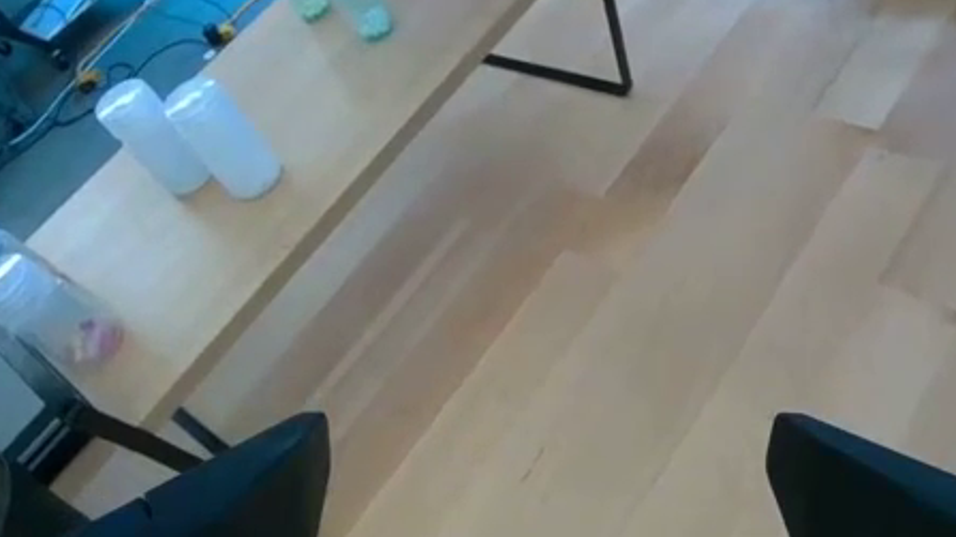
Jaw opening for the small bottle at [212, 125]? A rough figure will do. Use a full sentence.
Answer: For the small bottle at [212, 125], the width is 3cm.
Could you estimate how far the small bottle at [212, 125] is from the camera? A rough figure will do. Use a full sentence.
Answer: The distance from the camera to the small bottle at [212, 125] is 35cm.
